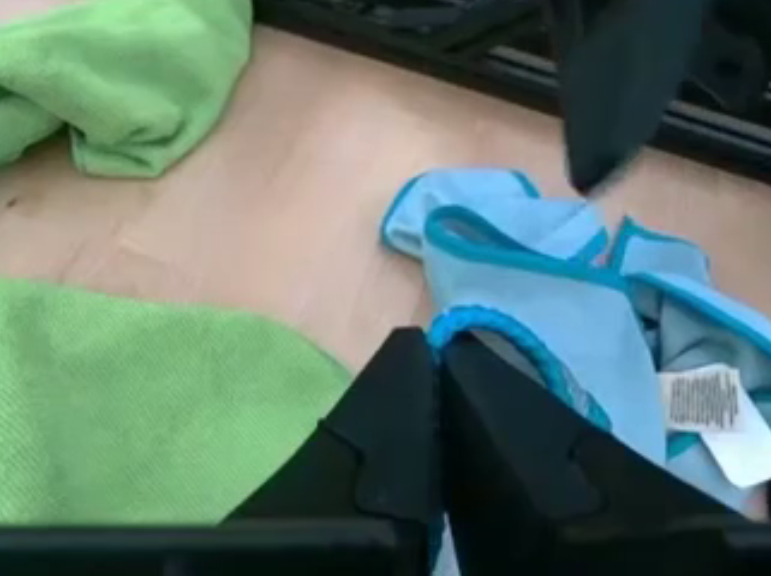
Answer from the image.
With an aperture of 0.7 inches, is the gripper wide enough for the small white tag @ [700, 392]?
Nope.

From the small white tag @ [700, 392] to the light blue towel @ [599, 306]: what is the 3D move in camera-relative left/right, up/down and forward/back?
1.4 inches to the left, 1.3 inches up, 0.8 inches forward.

